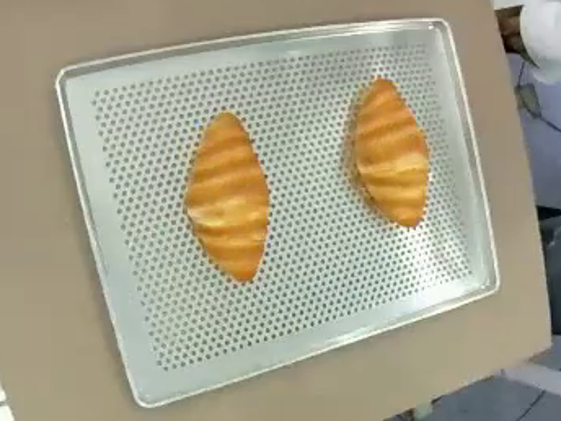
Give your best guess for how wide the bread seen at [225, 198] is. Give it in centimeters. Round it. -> roughly 7cm
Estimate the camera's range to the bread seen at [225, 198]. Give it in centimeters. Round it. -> roughly 49cm
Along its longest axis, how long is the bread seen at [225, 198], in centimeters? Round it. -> roughly 14cm
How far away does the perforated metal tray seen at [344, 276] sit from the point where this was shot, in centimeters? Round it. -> roughly 58cm
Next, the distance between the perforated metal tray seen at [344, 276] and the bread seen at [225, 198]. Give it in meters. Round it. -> roughly 0.15m
